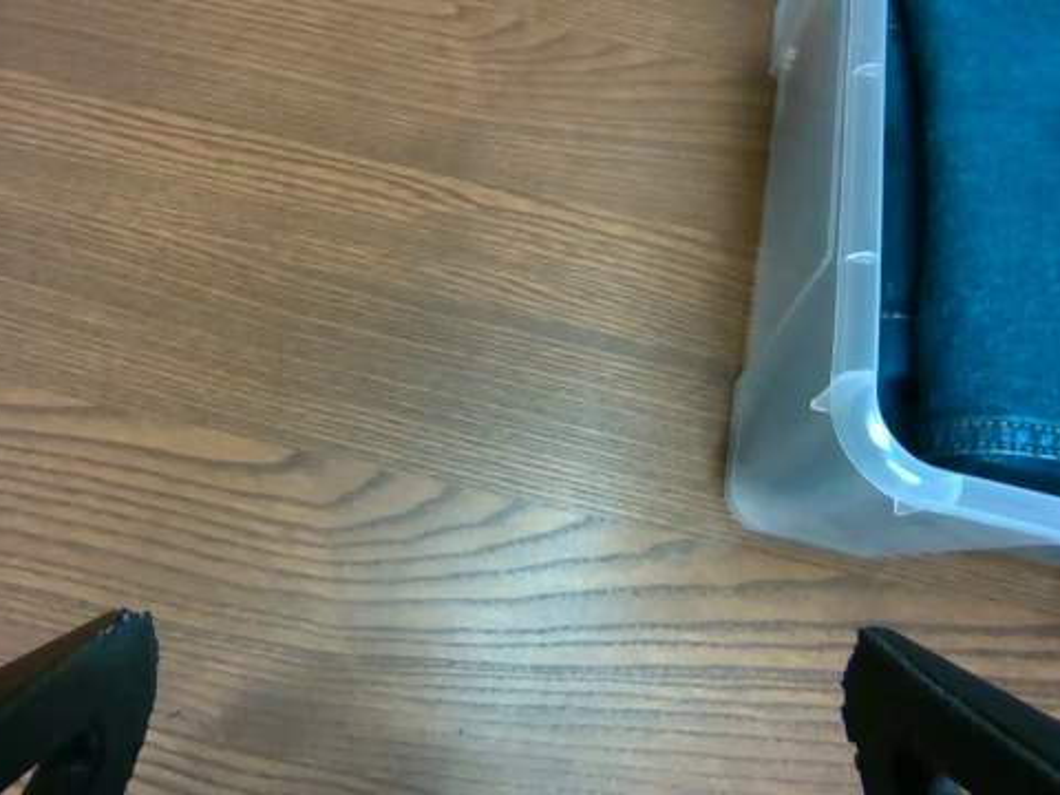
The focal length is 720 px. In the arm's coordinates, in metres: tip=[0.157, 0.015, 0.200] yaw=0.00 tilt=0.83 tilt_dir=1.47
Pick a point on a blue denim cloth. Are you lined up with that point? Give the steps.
Blue denim cloth: at (1056, 361)
Where the gripper would land if it went straight down: (433, 667)
Error right in the image ≈ 0.198 m
Error up in the image ≈ 0.097 m
Image right, in the arm's axes = (cos(yaw), sin(yaw)) = (cos(0.00), sin(0.00)) = (1.000, 0.000)
Image up, in the arm's axes = (-sin(yaw), cos(yaw)) = (0.000, 1.000)
Move = error right * image right + error up * image up = 0.198 * (1.000, 0.000) + 0.097 * (0.000, 1.000) = (0.198, 0.097) m
Goal = tip + move = (0.157, 0.015) + (0.198, 0.097) = (0.355, 0.112) m
Distance to move = sqrt(0.198^2 + 0.097^2) = 0.220 m
Lined up (within 0.02 m)? 0.220 >= 0.02, so no
